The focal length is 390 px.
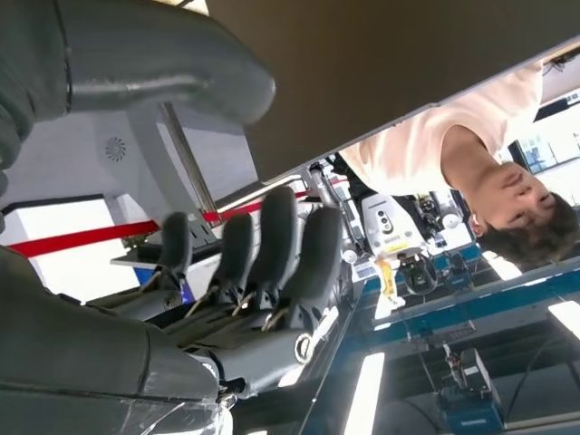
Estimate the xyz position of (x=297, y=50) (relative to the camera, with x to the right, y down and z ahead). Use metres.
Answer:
(0.006, -0.134, 0.315)

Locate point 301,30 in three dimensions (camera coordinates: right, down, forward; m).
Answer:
(0.009, -0.150, 0.316)

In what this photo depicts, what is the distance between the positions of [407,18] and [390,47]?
22mm

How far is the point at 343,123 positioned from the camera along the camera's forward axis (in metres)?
0.294

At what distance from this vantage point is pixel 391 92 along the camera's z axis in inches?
11.12

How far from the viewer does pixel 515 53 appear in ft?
0.831

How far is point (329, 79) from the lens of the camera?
0.303 metres

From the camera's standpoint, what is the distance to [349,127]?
29.2cm

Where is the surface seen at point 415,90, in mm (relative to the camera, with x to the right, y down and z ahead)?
(86, -88, 276)

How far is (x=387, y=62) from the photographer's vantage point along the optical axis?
28.6 cm

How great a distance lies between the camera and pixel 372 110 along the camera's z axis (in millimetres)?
287

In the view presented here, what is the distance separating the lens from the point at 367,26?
29.3 centimetres

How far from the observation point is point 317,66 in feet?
1.008
